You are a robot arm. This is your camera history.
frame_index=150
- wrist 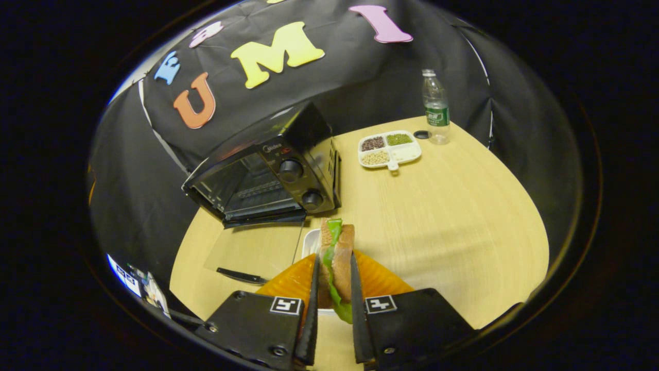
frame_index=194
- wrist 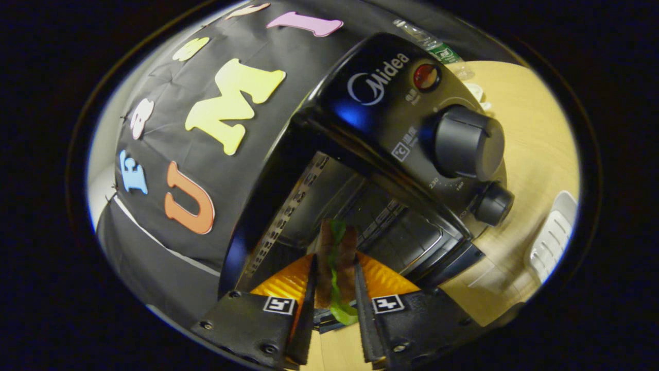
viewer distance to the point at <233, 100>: 15.2 inches.
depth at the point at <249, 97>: 15.5 inches.
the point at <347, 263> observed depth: 4.4 inches.
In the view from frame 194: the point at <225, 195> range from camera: 19.4 inches.
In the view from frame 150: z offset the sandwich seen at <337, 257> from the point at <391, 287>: 2.0 inches.
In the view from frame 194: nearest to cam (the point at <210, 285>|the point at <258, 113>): The point at <258, 113>.
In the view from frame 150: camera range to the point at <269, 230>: 14.9 inches.
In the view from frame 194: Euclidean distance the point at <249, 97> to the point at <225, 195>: 15.1 inches.
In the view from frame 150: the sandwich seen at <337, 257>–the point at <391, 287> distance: 2.4 inches.
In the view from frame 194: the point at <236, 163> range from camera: 18.1 inches.
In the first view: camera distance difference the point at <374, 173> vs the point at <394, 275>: 10.8 inches.
